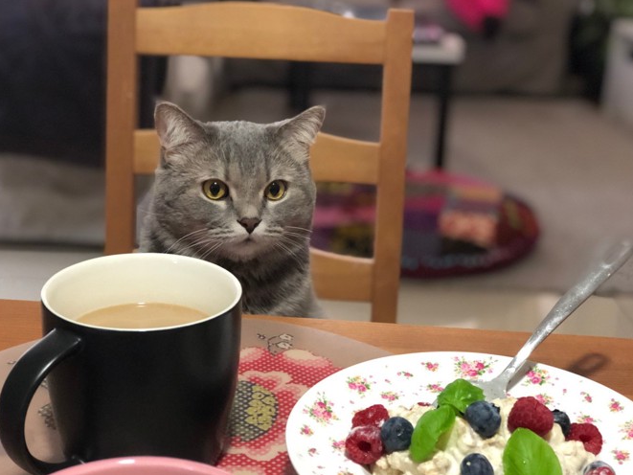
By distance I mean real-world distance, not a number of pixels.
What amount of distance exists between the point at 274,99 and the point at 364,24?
890 millimetres

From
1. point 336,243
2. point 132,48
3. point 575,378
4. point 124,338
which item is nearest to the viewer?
point 124,338

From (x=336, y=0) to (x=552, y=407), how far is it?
1710 millimetres

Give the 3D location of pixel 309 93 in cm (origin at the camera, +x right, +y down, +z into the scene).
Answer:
(-2, -40, 224)

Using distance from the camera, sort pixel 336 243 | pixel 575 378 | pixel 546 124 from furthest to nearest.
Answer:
pixel 546 124, pixel 336 243, pixel 575 378

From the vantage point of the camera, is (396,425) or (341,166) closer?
(396,425)

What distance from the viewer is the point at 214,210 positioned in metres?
0.76

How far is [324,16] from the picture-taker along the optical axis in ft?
3.14

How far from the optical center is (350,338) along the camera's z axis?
2.22ft

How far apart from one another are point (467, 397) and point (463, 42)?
7.77ft

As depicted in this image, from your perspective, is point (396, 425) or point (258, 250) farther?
point (258, 250)

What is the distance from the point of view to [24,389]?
0.40 meters

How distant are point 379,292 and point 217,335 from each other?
55 centimetres

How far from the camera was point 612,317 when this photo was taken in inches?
39.5

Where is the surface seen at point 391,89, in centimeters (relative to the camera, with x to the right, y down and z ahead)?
(9, -17, 95)

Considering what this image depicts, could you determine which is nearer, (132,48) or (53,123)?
(132,48)

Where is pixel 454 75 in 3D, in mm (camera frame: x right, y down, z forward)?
(463, -545, 2702)

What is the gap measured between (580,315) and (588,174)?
6.48ft

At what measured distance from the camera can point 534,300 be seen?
2.04 metres

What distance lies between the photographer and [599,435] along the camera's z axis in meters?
0.52

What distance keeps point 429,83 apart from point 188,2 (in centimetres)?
150

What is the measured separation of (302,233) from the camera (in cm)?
82

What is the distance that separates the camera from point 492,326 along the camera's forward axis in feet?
6.12
